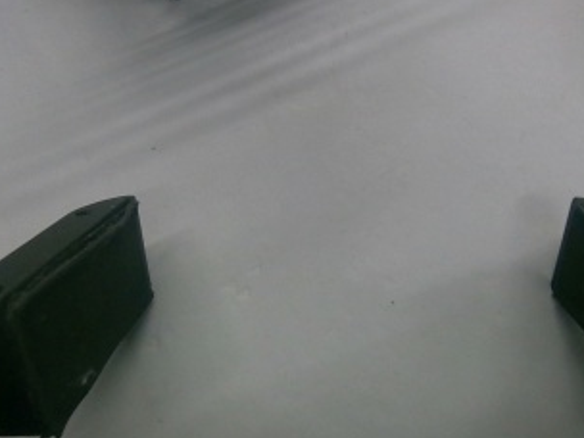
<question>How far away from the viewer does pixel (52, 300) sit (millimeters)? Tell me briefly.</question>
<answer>The distance from the camera to pixel (52, 300) is 58 mm.</answer>
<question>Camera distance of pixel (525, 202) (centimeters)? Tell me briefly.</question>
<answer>The depth of pixel (525, 202) is 10.0 cm.</answer>
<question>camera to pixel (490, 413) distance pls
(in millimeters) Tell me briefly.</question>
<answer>From where the picture was taken, pixel (490, 413) is about 82 mm away.</answer>
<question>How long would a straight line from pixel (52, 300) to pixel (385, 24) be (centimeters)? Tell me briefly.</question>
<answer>The estimated distance from pixel (385, 24) to pixel (52, 300) is 11.5 cm.</answer>
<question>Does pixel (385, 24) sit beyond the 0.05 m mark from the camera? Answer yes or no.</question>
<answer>Yes.</answer>
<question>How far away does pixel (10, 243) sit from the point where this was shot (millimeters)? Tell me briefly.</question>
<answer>From where the picture was taken, pixel (10, 243) is about 103 mm away.</answer>
